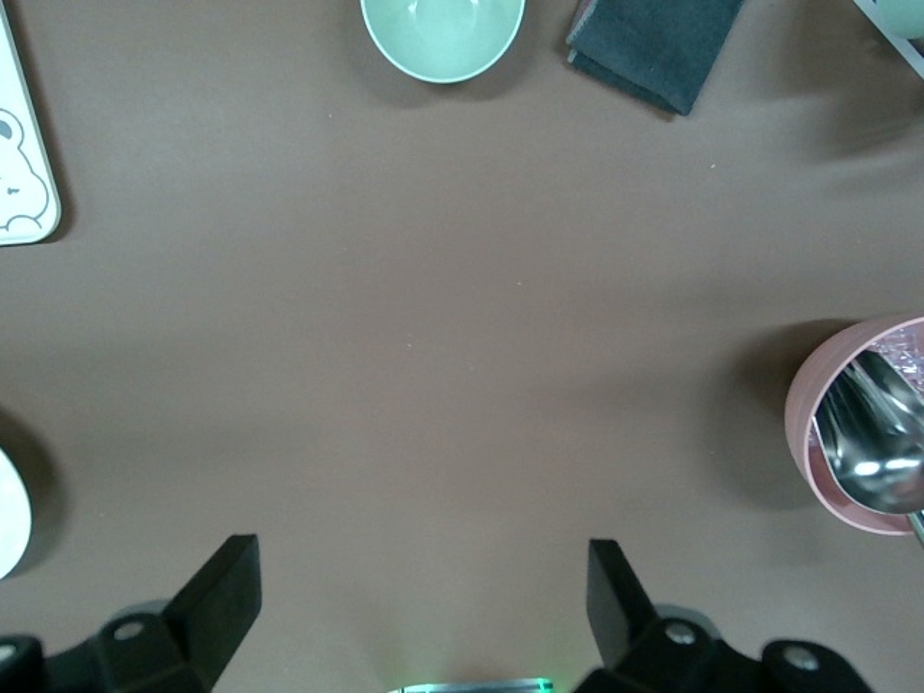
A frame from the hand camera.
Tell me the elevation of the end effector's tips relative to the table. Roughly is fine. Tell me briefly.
The tips are 37 centimetres up.

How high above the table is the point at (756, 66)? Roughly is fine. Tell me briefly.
It's 0 centimetres up.

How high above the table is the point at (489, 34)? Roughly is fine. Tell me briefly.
Its height is 2 centimetres.

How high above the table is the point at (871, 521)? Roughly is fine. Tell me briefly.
Its height is 9 centimetres.

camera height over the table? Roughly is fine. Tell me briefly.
It's 51 centimetres up.

